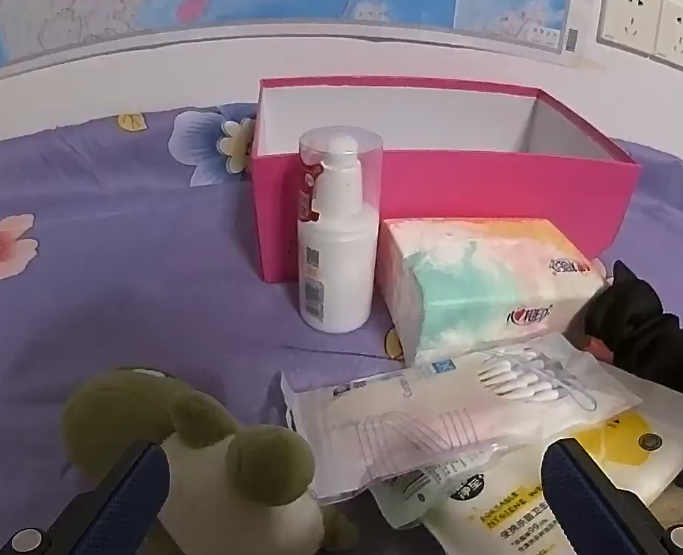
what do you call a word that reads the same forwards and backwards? a palindrome
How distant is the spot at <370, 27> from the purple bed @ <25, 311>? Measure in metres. 0.408 meters
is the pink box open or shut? open
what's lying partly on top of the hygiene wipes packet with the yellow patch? the clear pack of cotton swabs
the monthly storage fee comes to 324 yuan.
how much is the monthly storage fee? 324 yuan
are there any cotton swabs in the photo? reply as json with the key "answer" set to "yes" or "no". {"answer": "yes"}
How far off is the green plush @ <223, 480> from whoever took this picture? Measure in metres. 0.124 meters
